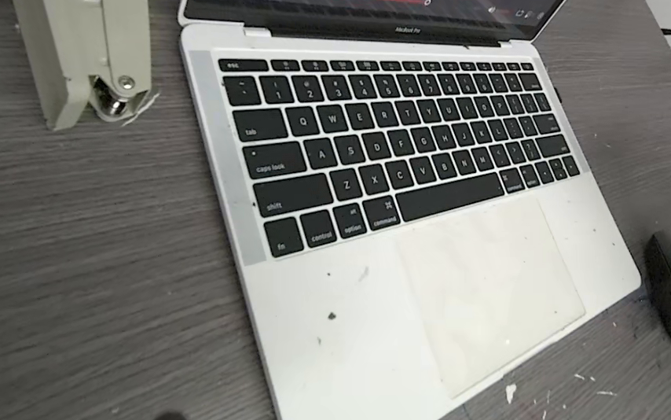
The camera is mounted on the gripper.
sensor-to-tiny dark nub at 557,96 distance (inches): 17.1
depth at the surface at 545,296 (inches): 13.3
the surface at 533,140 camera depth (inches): 15.5
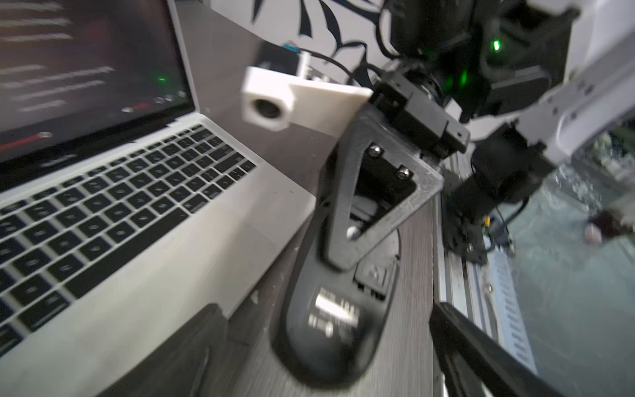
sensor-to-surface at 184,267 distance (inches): 7.8
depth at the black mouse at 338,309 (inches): 4.0
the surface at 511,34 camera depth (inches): 6.5
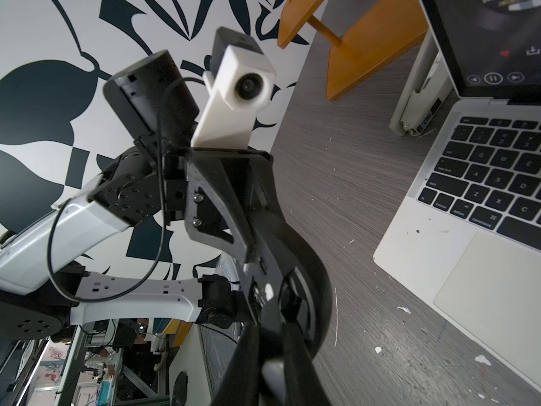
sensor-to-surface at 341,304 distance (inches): 13.6
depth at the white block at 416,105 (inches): 11.5
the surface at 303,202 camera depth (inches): 19.2
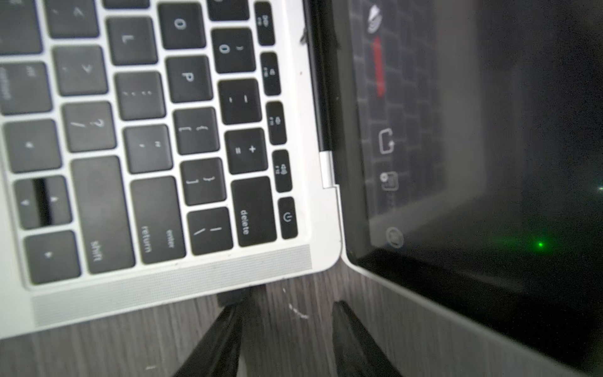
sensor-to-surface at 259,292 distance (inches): 3.8
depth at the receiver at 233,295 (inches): 3.6
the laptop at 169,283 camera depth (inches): 3.4
